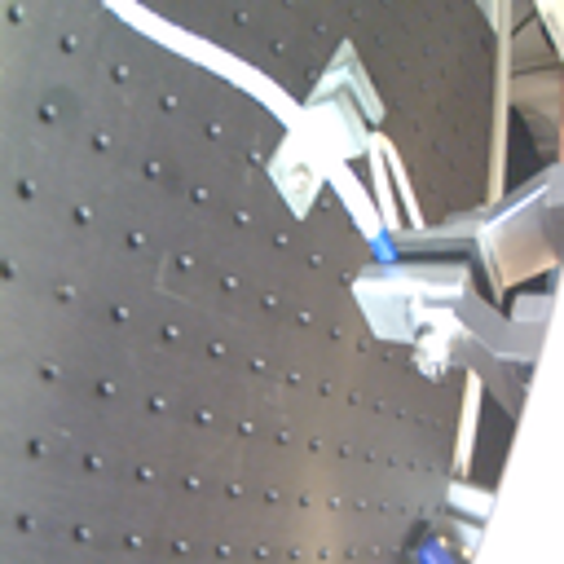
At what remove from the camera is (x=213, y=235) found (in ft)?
0.700

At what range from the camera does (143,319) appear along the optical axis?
7.59 inches

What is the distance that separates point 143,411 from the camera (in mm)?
193

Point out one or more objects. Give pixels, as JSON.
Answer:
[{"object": "clip", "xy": [319, 134]}]

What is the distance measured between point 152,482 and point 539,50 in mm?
1592

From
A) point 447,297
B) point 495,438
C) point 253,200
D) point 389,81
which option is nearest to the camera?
point 447,297

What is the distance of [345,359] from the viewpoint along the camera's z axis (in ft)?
0.875

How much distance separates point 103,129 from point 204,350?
0.087m

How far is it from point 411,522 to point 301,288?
0.169 metres

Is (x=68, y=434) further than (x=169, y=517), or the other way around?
(x=169, y=517)

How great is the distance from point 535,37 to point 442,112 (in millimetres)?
1339

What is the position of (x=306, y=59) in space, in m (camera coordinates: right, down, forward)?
(0.016, -0.093, 0.246)

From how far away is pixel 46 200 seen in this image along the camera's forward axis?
16.7 centimetres

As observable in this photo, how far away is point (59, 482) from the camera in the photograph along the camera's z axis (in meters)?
0.170

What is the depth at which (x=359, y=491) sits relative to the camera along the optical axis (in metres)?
0.276

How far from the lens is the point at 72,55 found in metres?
0.171

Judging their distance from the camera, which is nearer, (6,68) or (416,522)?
(6,68)

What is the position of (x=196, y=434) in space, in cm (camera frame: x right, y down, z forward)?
(-3.8, 5.3, 20.8)
